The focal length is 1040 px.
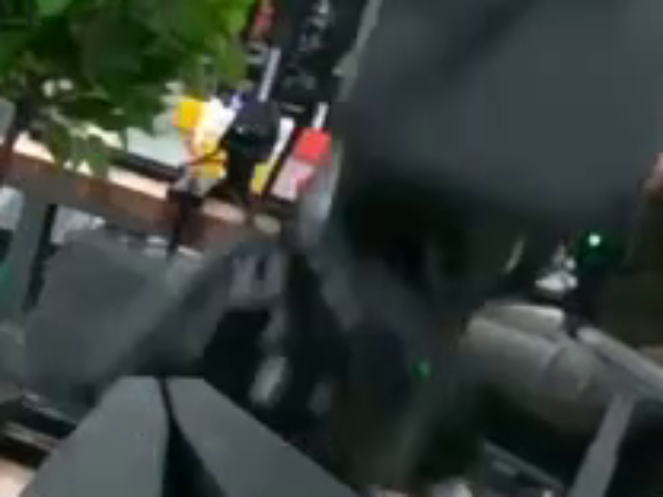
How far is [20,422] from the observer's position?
770 mm

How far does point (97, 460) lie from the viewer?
80 millimetres

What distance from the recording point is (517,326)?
2.004 meters

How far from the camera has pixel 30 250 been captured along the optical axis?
6.180 ft

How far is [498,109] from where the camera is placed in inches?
8.95

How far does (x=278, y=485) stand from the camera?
0.079m

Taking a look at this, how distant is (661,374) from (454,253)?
1855 millimetres

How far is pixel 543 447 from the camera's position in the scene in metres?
2.025

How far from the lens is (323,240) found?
246 mm

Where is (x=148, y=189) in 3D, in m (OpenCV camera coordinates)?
(-0.323, -0.104, 1.806)

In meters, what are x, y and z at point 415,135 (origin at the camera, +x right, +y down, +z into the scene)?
(0.017, -0.024, 0.228)

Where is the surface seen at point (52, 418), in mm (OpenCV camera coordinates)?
(-216, 134, 783)

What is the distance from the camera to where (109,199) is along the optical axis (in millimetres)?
1798
